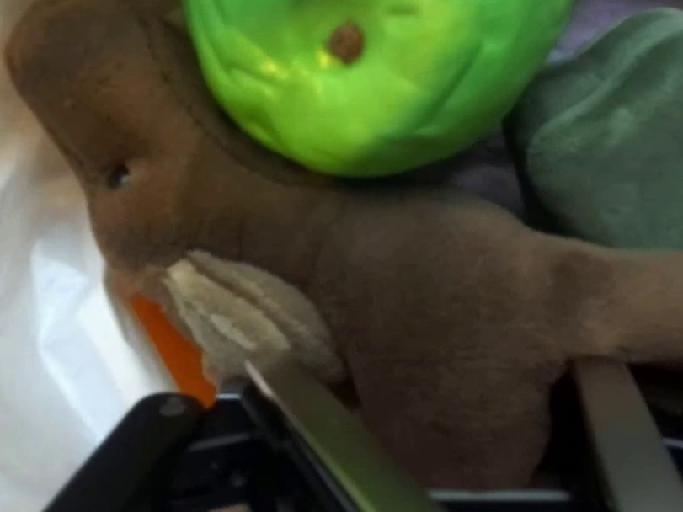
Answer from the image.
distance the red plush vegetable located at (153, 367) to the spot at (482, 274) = No red plush vegetable visible
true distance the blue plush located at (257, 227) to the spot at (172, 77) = No blue plush visible
